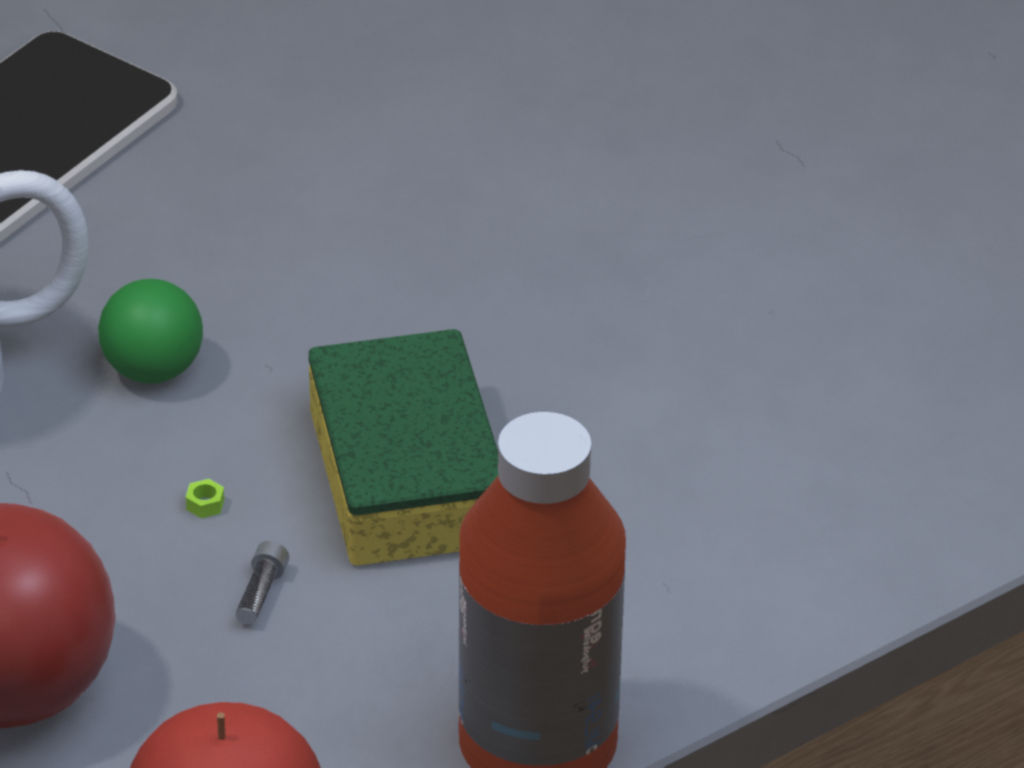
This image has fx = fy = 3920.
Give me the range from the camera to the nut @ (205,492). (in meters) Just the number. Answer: 1.45
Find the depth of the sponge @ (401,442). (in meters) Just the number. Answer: 1.43
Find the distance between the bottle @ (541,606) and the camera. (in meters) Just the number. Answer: 1.28
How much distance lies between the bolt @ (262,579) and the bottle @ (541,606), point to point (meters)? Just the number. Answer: 0.16
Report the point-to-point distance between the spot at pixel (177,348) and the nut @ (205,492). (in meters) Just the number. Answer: 0.06
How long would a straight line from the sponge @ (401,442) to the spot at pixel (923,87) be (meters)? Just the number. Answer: 0.34
